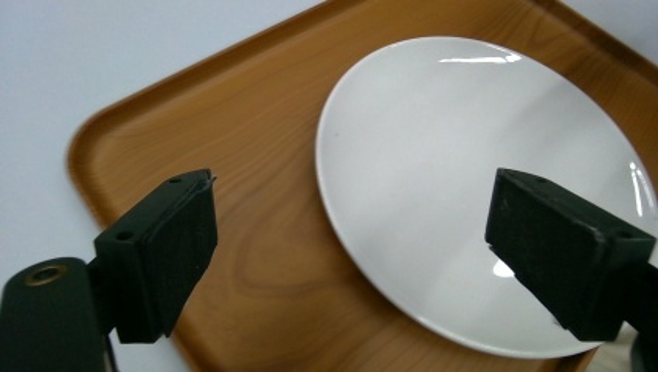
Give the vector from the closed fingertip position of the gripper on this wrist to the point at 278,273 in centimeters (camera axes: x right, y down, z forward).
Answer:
(-3.6, 4.3, 6.1)

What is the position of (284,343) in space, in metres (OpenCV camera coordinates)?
(-0.021, 0.075, 0.159)

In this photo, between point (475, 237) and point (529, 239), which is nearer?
point (529, 239)

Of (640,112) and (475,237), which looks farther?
(640,112)

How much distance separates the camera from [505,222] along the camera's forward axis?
95mm

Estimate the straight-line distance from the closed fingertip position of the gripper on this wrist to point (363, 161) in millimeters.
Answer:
92

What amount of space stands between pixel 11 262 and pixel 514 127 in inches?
11.84

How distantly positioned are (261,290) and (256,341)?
2.3cm

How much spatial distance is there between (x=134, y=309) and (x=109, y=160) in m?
0.154

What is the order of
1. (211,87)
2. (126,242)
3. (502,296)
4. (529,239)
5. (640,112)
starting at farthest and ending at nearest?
(640,112), (211,87), (502,296), (529,239), (126,242)

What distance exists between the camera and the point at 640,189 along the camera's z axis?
205mm

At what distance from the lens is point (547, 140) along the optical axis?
0.758 feet

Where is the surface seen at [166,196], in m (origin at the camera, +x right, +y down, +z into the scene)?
(-0.040, 0.002, 0.082)

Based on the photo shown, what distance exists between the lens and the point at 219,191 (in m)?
0.188

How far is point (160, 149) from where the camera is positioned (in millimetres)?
196

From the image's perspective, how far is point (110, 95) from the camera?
0.695ft

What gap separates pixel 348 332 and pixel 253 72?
0.174 metres

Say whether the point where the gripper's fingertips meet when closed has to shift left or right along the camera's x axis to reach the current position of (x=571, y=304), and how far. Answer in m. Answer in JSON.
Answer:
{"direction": "right", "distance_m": 0.044}

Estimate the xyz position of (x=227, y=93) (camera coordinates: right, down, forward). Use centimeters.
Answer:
(-6.6, -6.0, 21.8)

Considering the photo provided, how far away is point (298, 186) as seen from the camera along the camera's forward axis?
195 mm

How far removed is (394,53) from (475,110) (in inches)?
2.72

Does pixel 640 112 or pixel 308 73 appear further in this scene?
pixel 640 112

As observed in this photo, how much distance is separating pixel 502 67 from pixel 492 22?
0.064 m

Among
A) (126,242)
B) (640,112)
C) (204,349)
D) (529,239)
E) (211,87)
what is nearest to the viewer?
(126,242)

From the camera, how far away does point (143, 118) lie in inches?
8.01

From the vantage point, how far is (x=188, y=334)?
15.5cm

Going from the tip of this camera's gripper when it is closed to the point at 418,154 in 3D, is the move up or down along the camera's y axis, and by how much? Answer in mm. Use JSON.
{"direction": "up", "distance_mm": 22}
